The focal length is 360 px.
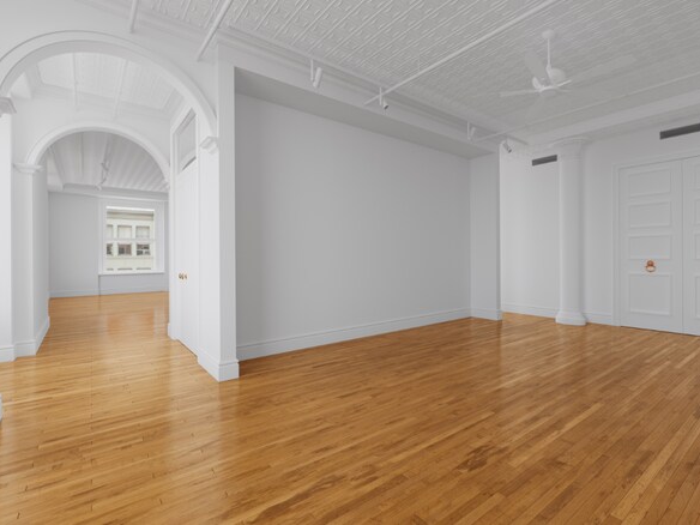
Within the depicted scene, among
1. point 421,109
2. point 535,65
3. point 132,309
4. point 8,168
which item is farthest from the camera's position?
point 132,309

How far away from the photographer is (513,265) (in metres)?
7.74

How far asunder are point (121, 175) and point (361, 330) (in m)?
8.96

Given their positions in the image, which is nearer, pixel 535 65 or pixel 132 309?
pixel 535 65

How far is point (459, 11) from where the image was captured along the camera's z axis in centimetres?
340

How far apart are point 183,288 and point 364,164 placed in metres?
3.19

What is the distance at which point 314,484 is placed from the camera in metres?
1.94

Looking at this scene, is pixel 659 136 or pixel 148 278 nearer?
pixel 659 136

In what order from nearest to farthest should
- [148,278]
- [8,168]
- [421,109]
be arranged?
1. [8,168]
2. [421,109]
3. [148,278]

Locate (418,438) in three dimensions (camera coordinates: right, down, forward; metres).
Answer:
(0.47, 1.19, 2.42)

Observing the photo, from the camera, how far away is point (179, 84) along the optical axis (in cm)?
360

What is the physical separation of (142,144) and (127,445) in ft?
15.7

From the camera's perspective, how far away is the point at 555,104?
558 centimetres

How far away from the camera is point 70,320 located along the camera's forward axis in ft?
23.6

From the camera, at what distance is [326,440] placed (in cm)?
242

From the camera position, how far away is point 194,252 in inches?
179

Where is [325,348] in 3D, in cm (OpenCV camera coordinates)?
(-33, 116, 490)

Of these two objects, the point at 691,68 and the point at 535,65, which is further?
the point at 691,68

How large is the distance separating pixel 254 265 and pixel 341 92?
2447 millimetres

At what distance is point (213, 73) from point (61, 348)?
4153 mm

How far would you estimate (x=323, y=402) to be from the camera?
10.1ft

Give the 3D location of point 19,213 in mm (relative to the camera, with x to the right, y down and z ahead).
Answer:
(-4120, -608, 4636)

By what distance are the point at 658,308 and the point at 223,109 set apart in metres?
7.09
